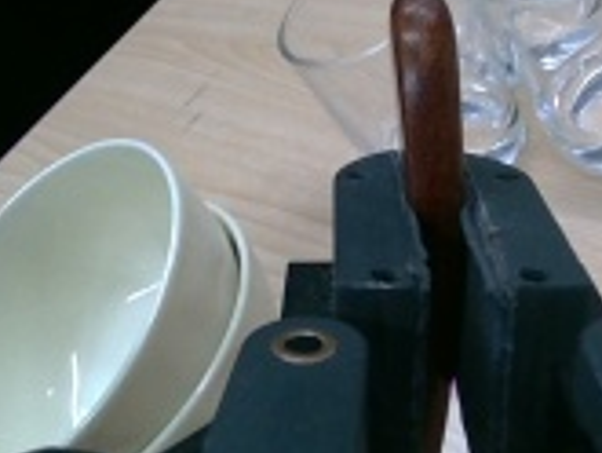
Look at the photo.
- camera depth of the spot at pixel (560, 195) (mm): 285
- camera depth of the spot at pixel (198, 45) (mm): 524
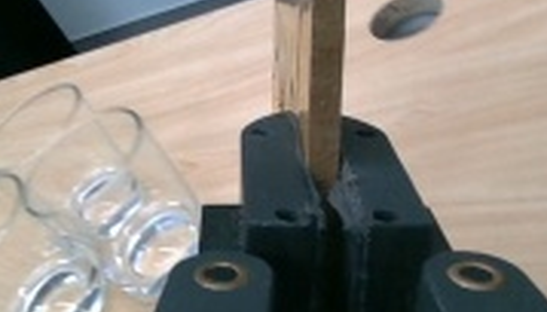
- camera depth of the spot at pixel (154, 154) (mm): 333
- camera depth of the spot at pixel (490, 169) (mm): 321
